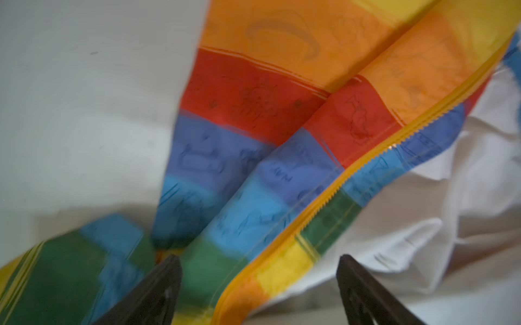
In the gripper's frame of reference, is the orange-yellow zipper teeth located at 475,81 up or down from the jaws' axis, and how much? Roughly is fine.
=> 8cm up.
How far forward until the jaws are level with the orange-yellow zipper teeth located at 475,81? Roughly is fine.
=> About 7cm.
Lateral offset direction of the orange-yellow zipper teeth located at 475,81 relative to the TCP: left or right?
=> Right.
